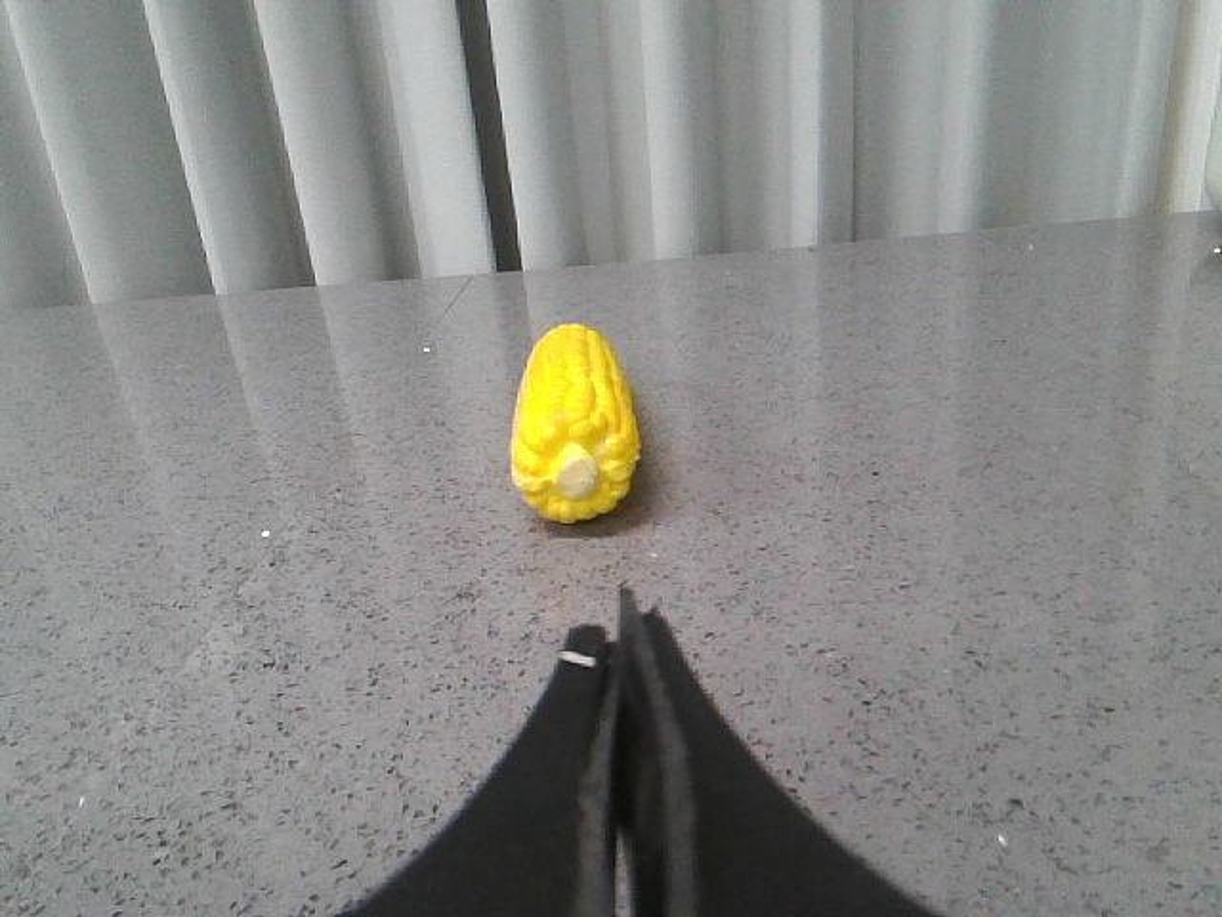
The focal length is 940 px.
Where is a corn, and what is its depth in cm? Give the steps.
Location: (575, 449)
Opposite edges: (514, 424), (636, 424)
Size in the image = 636 - 514 = 122 px
Actual size: about 4.7 cm
Depth = focal length * actual size / size in the image = 940 * 4.7 / 122 = 36.2 cm
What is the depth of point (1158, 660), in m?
0.256
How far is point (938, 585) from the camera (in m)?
0.298
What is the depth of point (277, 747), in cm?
25.7
